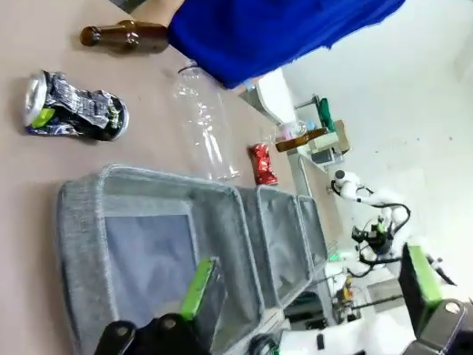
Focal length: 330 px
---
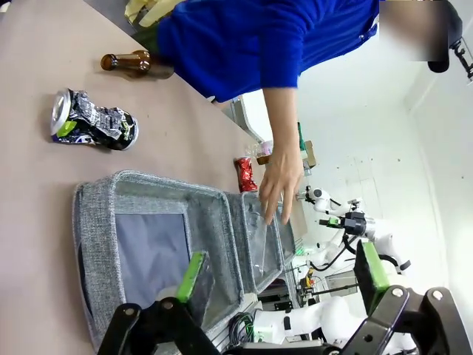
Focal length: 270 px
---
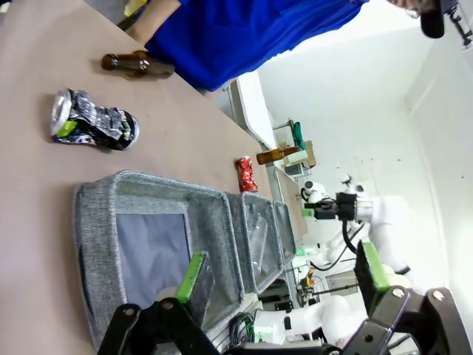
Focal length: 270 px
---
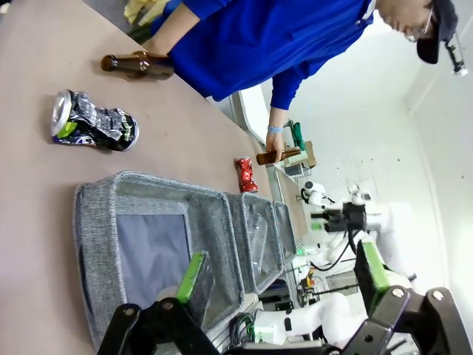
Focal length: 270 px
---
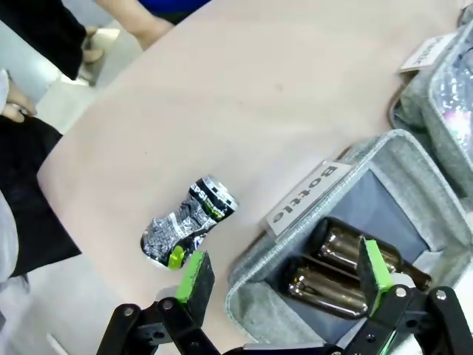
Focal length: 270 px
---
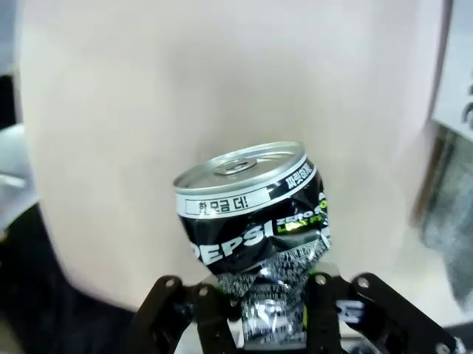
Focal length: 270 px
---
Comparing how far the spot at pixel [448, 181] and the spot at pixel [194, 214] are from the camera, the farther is the spot at pixel [448, 181].
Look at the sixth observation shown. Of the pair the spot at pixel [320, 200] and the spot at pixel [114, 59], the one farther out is the spot at pixel [114, 59].
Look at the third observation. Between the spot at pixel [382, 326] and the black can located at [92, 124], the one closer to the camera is the spot at pixel [382, 326].
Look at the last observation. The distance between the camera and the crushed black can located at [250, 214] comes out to 10.0 centimeters.
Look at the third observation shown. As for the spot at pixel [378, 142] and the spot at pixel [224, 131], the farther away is the spot at pixel [378, 142].
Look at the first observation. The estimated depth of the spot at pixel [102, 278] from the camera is 24.4 centimeters.
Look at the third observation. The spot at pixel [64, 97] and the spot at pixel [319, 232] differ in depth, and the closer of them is the spot at pixel [64, 97].
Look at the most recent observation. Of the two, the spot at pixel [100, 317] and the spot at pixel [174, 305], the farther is the spot at pixel [100, 317].
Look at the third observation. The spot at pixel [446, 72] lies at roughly 201.0 centimeters from the camera.
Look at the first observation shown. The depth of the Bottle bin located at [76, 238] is 25.6 centimeters.
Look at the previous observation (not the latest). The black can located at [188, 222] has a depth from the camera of 30.6 centimeters.
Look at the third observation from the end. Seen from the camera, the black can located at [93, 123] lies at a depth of 29.2 centimeters.
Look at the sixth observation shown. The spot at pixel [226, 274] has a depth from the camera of 10.6 centimeters.
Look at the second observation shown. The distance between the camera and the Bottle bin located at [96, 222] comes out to 24.0 centimeters.
